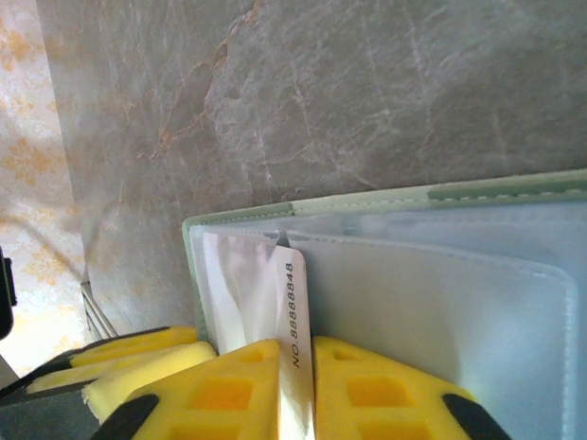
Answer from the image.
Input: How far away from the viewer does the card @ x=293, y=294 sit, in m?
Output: 0.086
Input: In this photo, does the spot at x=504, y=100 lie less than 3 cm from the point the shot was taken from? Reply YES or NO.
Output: NO
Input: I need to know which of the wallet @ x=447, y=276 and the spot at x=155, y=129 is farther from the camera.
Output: spot at x=155, y=129
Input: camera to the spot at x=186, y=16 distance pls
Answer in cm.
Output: 13.3
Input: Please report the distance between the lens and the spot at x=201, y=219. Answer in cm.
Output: 15.3
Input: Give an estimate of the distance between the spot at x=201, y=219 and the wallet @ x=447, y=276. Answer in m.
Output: 0.110
